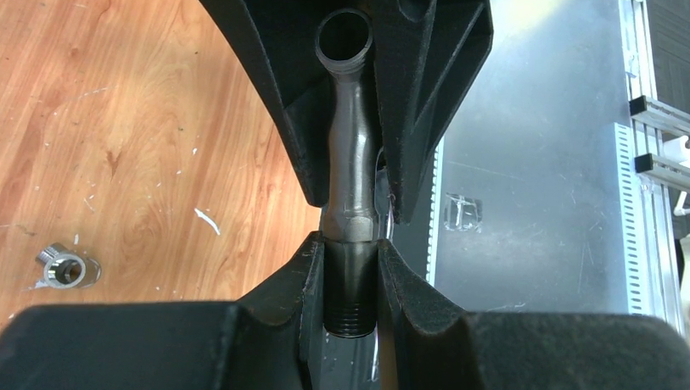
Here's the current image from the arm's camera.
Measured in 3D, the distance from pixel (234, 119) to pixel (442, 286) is 11.8in.
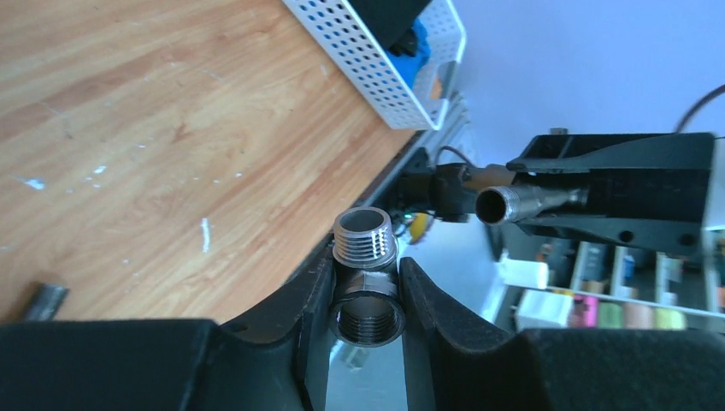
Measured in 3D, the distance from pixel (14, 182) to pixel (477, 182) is 19.1in.
